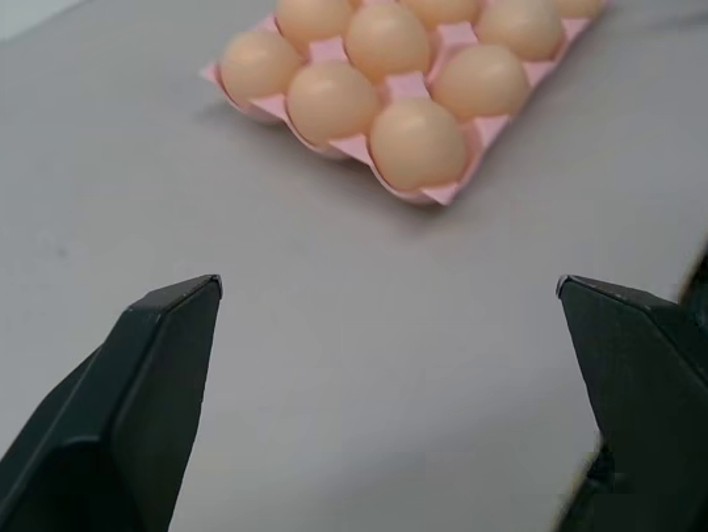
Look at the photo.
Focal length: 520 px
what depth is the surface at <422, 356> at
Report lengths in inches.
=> 7.6 in.
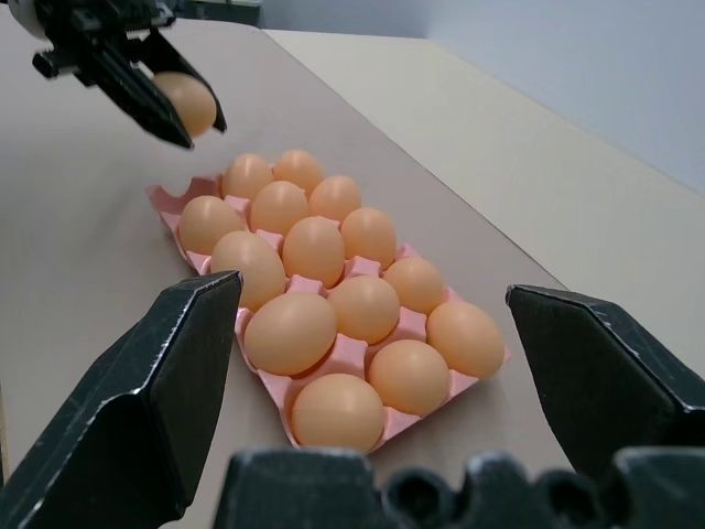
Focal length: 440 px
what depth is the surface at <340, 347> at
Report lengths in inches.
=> 8.8 in.
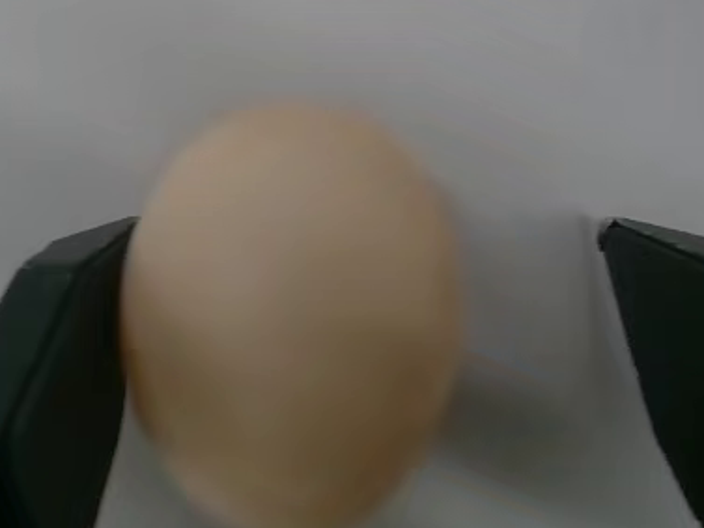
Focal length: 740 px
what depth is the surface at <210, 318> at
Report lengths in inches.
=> 3.0 in.
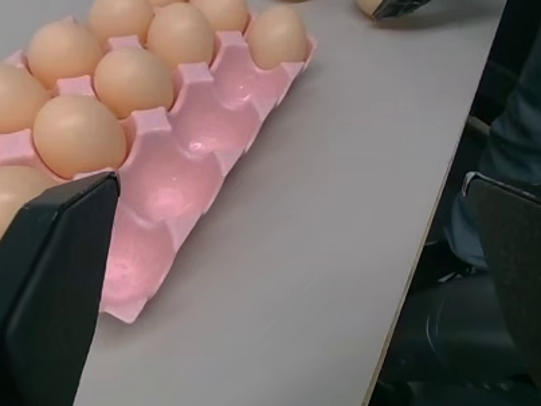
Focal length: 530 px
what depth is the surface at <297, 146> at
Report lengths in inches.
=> 12.3 in.
